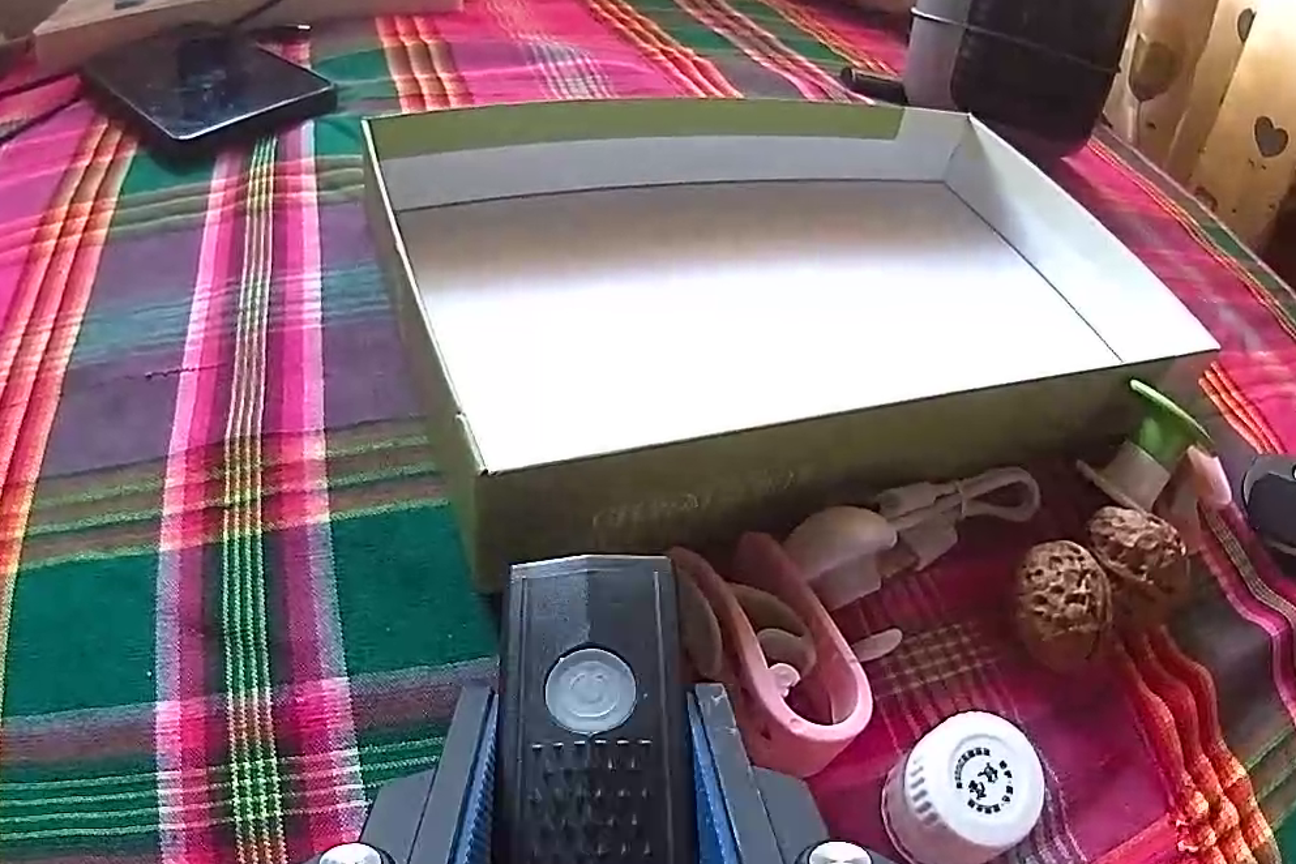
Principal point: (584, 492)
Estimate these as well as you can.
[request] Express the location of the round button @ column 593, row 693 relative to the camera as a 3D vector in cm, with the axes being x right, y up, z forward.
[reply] (0.0, -2.6, 11.1)
